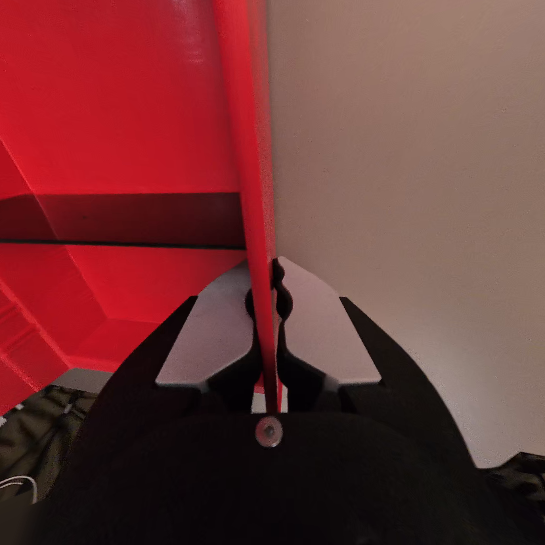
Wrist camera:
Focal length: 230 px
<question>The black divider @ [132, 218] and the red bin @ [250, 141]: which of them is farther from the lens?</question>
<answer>the black divider</answer>
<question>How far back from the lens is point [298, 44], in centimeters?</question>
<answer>10.8 cm</answer>
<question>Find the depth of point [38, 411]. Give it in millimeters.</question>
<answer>440 mm</answer>
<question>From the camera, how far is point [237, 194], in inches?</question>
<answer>5.4 in</answer>
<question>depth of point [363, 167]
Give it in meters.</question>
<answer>0.131 m</answer>
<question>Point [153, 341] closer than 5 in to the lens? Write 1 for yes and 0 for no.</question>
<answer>1</answer>
